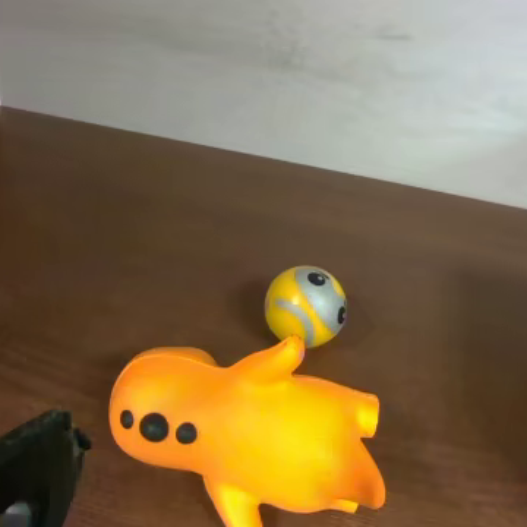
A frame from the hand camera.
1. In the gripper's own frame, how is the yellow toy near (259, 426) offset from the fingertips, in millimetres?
left by 23 millimetres, down by 94 millimetres, forward by 95 millimetres
